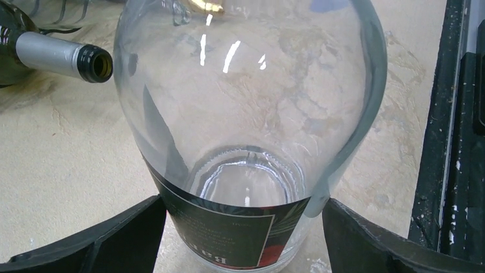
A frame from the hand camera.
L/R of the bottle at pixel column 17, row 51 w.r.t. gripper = left
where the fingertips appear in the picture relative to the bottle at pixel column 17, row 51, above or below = below
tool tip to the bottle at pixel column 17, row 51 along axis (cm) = 13.1
